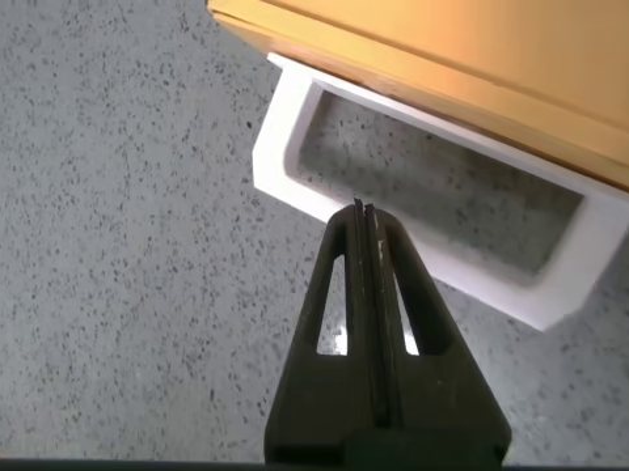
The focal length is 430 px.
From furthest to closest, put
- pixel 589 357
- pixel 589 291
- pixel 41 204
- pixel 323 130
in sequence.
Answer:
pixel 41 204 → pixel 323 130 → pixel 589 357 → pixel 589 291

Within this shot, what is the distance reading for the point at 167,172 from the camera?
0.859 feet

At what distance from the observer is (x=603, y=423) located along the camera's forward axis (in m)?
0.184

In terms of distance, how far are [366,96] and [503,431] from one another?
126 mm

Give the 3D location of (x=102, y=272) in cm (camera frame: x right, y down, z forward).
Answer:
(-14.0, 2.5, 28.6)

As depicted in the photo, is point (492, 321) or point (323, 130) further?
point (323, 130)

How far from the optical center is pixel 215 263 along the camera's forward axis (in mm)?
253

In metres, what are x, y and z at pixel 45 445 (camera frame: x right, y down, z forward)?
(-0.199, 0.156, 0.317)

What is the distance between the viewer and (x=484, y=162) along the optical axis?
0.645 feet

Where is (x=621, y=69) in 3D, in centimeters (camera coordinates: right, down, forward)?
(8.3, -4.5, 11.2)

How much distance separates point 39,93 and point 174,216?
139 millimetres

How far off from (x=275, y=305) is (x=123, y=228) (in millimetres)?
116

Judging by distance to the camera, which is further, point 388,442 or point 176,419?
point 176,419

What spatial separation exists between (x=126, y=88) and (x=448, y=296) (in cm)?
22.9

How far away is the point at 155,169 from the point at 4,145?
136 millimetres

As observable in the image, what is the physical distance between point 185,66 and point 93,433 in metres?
0.255

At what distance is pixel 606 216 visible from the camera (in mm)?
142

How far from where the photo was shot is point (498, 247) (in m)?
0.196

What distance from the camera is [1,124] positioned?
312 millimetres

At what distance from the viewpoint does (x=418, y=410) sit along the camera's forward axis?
0.066 m

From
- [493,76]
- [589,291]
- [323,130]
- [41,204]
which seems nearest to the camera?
[493,76]

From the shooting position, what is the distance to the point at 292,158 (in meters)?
0.194

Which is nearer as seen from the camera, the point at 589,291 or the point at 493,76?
the point at 493,76
